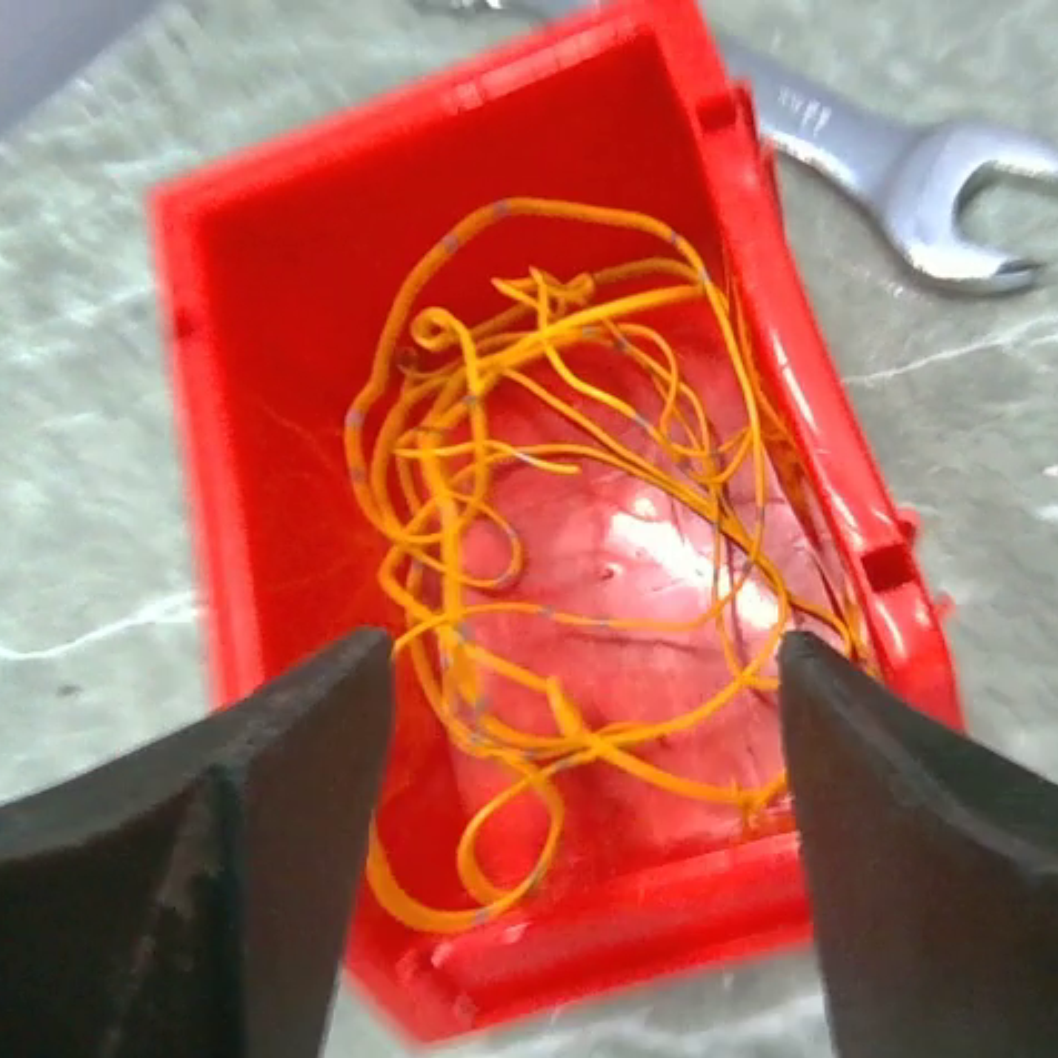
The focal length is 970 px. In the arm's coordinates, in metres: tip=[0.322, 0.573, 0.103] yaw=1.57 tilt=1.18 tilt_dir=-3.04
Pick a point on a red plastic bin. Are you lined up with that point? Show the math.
Red plastic bin: at (596, 116)
Where the gripper would land if lowered vertically: (684, 709)
Gap right in the image ≈ -0.003 m
Gap up in the image ≈ 0.114 m
Image right, in the arm's axes = (cos(yaw), sin(yaw)) = (cos(1.57), sin(1.57)) = (0.001, 1.000)
Image up, in the arm's axes = (-sin(yaw), cos(yaw)) = (-1.000, 0.001)
Move = gap right × image right + gap up × image up = -0.003 × (0.001, 1.000) + 0.114 × (-1.000, 0.001) = (-0.114, -0.003) m
Goal = tip + move = (0.322, 0.573) + (-0.114, -0.003) = (0.208, 0.570) m
Length of the move = √((-0.114)² + (-0.003)²) = 0.114 m
Lined up (within 0.02 m)? 0.114 ≥ 0.02, so no
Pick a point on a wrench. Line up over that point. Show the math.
Wrench: at (910, 172)
Where the gripper would land if lowered vertically: (684, 709)
Gap right in the image ≈ 0.062 m
Gap up in the image ≈ 0.129 m
Image right, in the arm's axes = (cos(yaw), sin(yaw)) = (cos(1.57), sin(1.57)) = (0.001, 1.000)
Image up, in the arm's axes = (-sin(yaw), cos(yaw)) = (-1.000, 0.001)
Move = gap right × image right + gap up × image up = 0.062 × (0.001, 1.000) + 0.129 × (-1.000, 0.001) = (-0.129, 0.062) m
Goal = tip + move = (0.322, 0.573) + (-0.129, 0.062) = (0.193, 0.635) m
Length of the move = √((-0.129)² + 0.062²) = 0.143 m
Lined up before moving (within 0.02 m)? 0.143 ≥ 0.02, so no
